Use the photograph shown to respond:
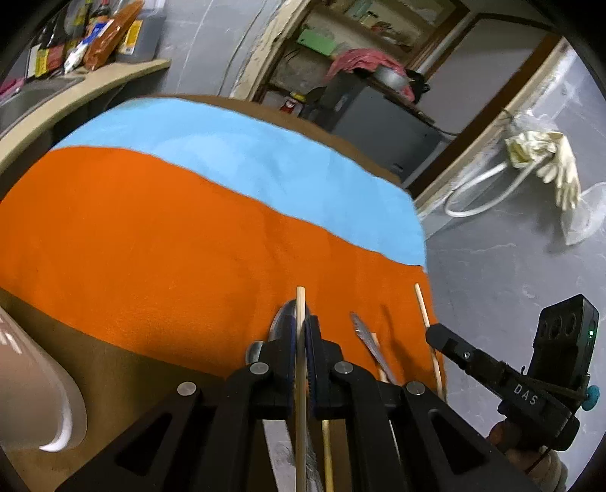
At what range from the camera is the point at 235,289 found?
156 millimetres

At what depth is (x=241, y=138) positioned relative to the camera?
0.762 ft

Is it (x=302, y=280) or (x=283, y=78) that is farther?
(x=283, y=78)

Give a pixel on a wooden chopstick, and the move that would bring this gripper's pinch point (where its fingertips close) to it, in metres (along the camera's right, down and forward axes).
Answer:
[300, 303], offset (0.001, -0.012, 0.002)

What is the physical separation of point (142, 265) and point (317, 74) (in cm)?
186.3

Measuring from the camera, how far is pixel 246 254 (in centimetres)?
17.4

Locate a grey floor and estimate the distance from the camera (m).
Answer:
(492, 272), 0.544 m

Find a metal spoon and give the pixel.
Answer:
(276, 326)

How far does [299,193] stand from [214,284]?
0.14m

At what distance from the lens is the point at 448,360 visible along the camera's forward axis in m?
0.60

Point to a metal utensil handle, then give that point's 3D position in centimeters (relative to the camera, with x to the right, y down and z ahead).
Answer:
(369,343), at (6.0, 6.8, 18.7)

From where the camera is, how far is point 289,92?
4.641 ft

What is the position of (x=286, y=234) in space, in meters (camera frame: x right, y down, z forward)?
(-0.011, -0.026, 0.203)

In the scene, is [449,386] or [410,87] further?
[410,87]

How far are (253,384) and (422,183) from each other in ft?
3.01

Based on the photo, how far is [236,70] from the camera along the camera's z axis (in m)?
0.42

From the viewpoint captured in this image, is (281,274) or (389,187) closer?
(281,274)

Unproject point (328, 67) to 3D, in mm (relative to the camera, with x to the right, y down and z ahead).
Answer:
(217, -1453, 1262)

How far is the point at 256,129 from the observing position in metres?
0.26

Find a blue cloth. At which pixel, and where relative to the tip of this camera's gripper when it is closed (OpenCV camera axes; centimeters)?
(227, 151), offset (-7.3, -15.0, 8.2)

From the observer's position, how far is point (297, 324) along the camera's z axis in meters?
0.12

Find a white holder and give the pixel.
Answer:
(45, 393)

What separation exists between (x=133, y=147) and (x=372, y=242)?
271 millimetres
